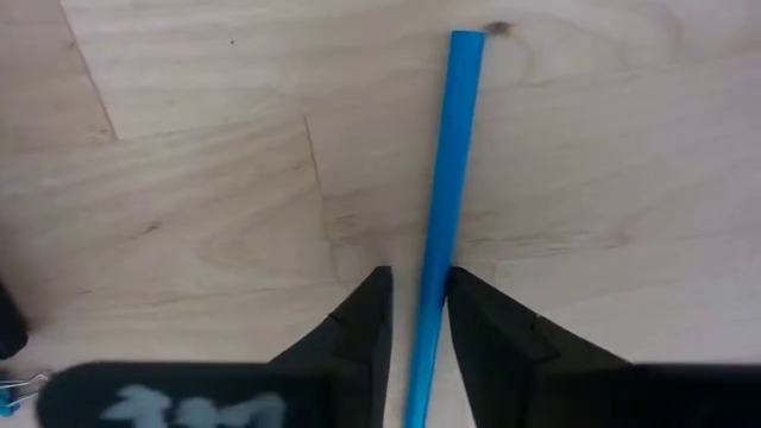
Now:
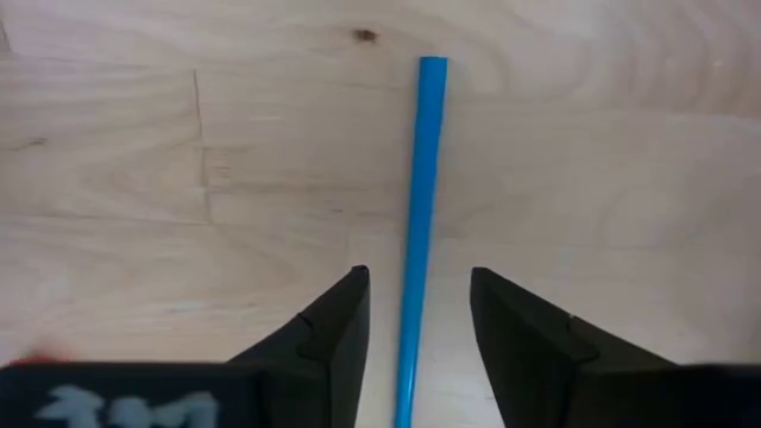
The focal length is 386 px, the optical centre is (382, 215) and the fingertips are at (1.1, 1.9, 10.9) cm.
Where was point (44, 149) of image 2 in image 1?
[160, 232]
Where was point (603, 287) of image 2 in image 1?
out of view
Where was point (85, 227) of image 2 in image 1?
[208, 307]
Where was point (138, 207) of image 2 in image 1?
[260, 276]
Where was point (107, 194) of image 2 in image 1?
[227, 268]
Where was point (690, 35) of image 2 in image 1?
out of view
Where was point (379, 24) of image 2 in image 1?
[513, 10]
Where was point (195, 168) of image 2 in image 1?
[317, 222]
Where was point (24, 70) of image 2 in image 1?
[130, 154]
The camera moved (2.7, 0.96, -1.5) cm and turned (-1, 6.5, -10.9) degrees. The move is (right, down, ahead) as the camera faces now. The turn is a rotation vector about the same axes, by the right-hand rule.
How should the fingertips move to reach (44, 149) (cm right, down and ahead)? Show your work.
In image 1: (160, 232)
Lens distortion: small
With the camera's turn undone = (160, 232) rotated by (1, -6.5, 10.9) degrees = (99, 176)
Disparity in x = 99 - 44 = 55 px
Pixels from centre = 99 - 382 = -283 px
Depth = (focal length · move right - pixels from centre · move ahead) / disparity = (386 · 2.7 - (-283) · (-1.5)) / 55 = (1042.2 - 424.5) / 55 = 617.7 / 55 = 11.2 cm
Right of the camera = (x - centre x) · depth / focal length = (44 - 382) · 11.2 / 386 = -9.8 cm
Down from the camera = (y - centre y) · depth / focal length = (149 - 215) · 11.2 / 386 = -1.9 cm
From the fingertips = (right, down, depth) - fingertips = (-9.8, -1.9, 11.2) - (1.1, 1.9, 10.9) = (-10.9, -3.8, 0.3) cm
Between the fingers? no
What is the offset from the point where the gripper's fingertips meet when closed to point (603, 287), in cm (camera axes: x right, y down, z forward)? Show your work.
In image 1: out of view, so can't triangulate
Estimated depth ≈ 13.6 cm
Right of the camera = (x - centre x) · depth / focal length = (603 - 382) · 13.6 / 386 = 7.8 cm
Down from the camera = (y - centre y) · depth / focal length = (287 - 215) · 13.6 / 386 = 2.5 cm
From the fingertips = (right, down, depth) - fingertips = (7.8, 2.5, 13.6) - (1.1, 1.9, 10.9) = (6.7, 0.6, 2.7) cm
Between the fingers? no
